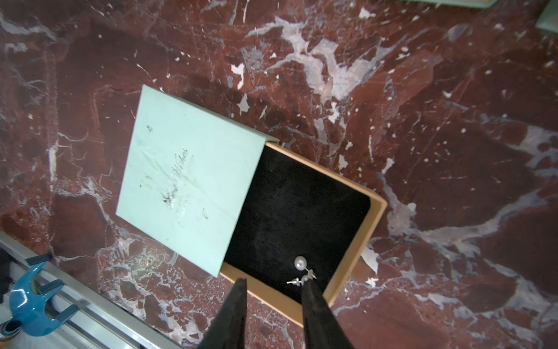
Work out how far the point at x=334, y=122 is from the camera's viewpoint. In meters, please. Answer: 0.135 m
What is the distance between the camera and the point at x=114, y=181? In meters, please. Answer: 0.191 m
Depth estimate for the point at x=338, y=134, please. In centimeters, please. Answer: 13.5 cm
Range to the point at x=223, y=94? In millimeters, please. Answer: 153 mm
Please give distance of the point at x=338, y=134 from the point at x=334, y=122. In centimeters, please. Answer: 0.8 cm
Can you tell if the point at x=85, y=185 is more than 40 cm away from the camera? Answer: nope
